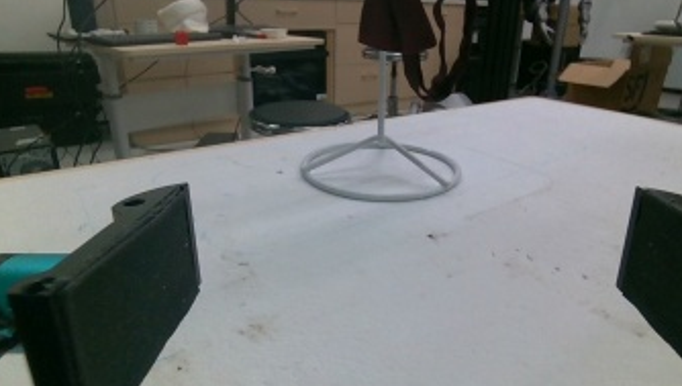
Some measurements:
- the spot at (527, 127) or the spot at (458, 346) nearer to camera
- The spot at (458, 346)
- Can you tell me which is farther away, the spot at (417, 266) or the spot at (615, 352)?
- The spot at (417, 266)
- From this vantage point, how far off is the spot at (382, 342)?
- Around 19.3 cm
